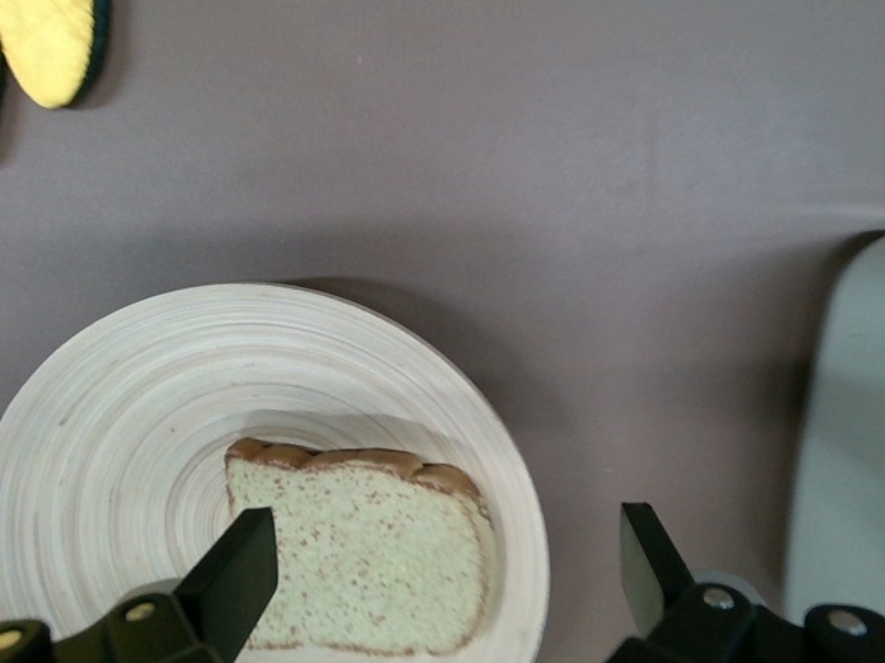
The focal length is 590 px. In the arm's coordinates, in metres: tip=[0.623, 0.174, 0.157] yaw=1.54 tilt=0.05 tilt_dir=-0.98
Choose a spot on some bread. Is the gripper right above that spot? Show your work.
Bread: at (384, 533)
Going straight down, the gripper lands at: (473, 391)
Offset right in the picture ≈ -0.045 m
Offset up in the picture ≈ -0.072 m
Picture right, in the arm's axes = (cos(yaw), sin(yaw)) = (cos(1.54), sin(1.54)) = (0.031, 1.000)
Picture up, in the arm's axes = (-sin(yaw), cos(yaw)) = (-1.000, 0.031)
Move = offset right · picture right + offset up · picture up = -0.045 · (0.031, 1.000) + (-0.072) · (-1.000, 0.031) = (0.071, -0.047) m
New position = tip + move = (0.623, 0.174) + (0.071, -0.047) = (0.694, 0.127) m
Length of the move = √(0.071² + (-0.047)²) = 0.085 m
Lined up (within 0.02 m)? 0.085 ≥ 0.02, so no
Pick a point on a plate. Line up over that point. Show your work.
Plate: at (118, 432)
Going straight down, the gripper lands at: (473, 391)
Offset right in the picture ≈ -0.181 m
Offset up in the picture ≈ -0.025 m
Picture right, in the arm's axes = (cos(yaw), sin(yaw)) = (cos(1.54), sin(1.54)) = (0.031, 1.000)
Picture up, in the arm's axes = (-sin(yaw), cos(yaw)) = (-1.000, 0.031)
Move = offset right · picture right + offset up · picture up = -0.181 · (0.031, 1.000) + (-0.025) · (-1.000, 0.031) = (0.019, -0.182) m
New position = tip + move = (0.623, 0.174) + (0.019, -0.182) = (0.642, -0.008) m
Length of the move = √(0.019² + (-0.182)²) = 0.183 m
Lined up already (within 0.02 m)? 0.183 ≥ 0.02, so no
